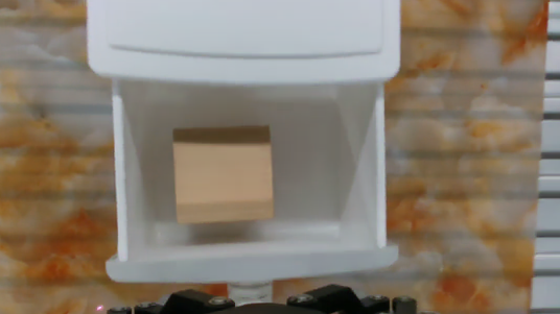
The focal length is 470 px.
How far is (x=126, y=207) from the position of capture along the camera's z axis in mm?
275

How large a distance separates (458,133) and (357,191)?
0.214 m

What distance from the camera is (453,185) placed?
481mm

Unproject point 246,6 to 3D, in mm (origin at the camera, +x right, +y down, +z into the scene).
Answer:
(-18, -80, 255)

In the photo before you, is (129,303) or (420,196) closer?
(129,303)

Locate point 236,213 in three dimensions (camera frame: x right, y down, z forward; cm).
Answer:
(-2.7, 3.5, 29.0)

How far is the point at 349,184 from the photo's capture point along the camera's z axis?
1.093 feet

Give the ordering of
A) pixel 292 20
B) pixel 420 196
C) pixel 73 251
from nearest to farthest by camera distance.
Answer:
1. pixel 292 20
2. pixel 73 251
3. pixel 420 196

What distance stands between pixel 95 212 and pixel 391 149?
0.957 ft

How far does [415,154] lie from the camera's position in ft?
1.561

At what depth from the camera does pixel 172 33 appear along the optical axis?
0.251 meters

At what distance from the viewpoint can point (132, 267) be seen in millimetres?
266

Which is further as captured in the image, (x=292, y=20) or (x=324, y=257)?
(x=324, y=257)

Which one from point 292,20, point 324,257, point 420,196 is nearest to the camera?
point 292,20

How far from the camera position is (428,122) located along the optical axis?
47.8cm

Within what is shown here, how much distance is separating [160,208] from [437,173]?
0.280 meters

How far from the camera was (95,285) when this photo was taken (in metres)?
0.436

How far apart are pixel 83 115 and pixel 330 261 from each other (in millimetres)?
284

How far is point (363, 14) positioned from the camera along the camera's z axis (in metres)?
0.263

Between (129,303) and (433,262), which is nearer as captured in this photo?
(129,303)

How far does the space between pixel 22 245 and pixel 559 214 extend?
20.89 inches

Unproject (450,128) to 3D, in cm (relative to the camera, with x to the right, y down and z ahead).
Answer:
(17.1, -2.8, 48.1)

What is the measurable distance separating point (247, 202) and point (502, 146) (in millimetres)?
315
